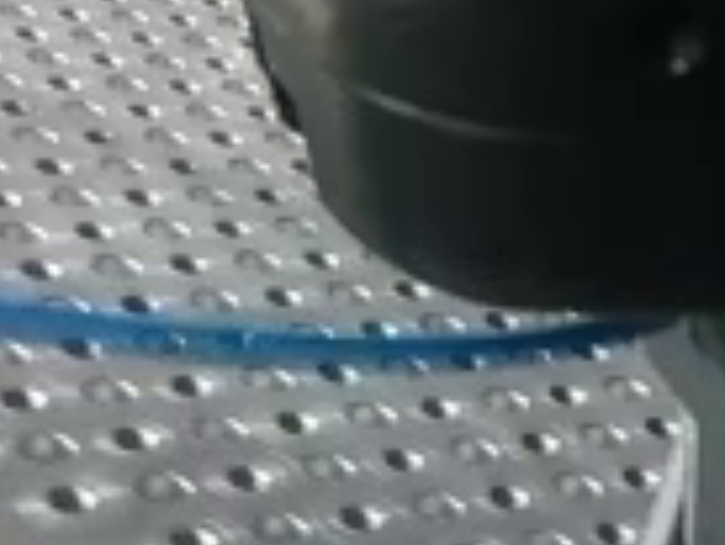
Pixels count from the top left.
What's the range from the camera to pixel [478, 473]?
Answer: Roughly 28 cm.
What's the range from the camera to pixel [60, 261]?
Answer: Roughly 33 cm.
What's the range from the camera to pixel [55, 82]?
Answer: Roughly 40 cm.
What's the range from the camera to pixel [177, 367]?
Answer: Roughly 30 cm.
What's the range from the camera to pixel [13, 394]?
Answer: Roughly 28 cm.
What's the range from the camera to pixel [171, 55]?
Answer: Roughly 43 cm.
